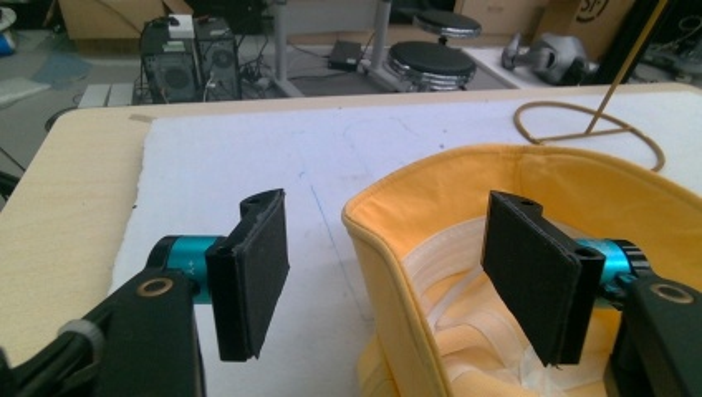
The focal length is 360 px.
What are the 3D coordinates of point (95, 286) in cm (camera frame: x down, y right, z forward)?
(5.6, -16.0, 22.3)

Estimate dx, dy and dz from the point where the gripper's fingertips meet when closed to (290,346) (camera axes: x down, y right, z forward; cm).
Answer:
(7.1, -4.2, 7.6)

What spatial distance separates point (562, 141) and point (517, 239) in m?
0.38

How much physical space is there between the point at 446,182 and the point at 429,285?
6.3 centimetres

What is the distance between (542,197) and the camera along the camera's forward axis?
0.21 m

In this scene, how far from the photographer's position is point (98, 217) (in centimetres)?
26.8

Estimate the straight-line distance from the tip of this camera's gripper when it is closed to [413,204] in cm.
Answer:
9.8

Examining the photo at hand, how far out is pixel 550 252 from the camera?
7.5 centimetres

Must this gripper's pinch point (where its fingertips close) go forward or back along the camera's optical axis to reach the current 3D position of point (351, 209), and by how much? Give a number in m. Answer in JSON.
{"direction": "forward", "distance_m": 0.070}

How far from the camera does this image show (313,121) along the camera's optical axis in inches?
14.86

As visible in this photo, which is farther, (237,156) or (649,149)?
(649,149)

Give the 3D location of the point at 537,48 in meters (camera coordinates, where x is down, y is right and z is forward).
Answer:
(-0.950, 1.180, 2.265)

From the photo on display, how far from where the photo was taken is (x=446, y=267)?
0.22 metres

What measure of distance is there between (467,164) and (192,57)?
1331mm

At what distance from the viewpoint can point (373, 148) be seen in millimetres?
349

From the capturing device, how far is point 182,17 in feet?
4.71

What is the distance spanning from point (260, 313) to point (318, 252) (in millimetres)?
163

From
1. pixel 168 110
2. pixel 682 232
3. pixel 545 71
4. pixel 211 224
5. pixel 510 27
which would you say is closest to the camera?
pixel 682 232

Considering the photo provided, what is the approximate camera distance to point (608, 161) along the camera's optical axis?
7.57 inches

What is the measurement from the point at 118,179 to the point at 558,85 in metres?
2.53

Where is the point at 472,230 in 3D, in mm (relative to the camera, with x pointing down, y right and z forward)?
(20, 75, 222)

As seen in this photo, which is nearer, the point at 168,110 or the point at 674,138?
the point at 168,110

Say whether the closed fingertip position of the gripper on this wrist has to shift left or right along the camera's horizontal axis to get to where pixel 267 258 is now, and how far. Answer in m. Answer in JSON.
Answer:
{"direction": "left", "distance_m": 0.029}

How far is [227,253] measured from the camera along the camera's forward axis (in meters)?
0.07

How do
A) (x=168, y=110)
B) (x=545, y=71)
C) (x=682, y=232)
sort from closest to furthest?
1. (x=682, y=232)
2. (x=168, y=110)
3. (x=545, y=71)

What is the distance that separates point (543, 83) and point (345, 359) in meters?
2.50

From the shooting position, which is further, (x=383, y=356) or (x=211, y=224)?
(x=211, y=224)
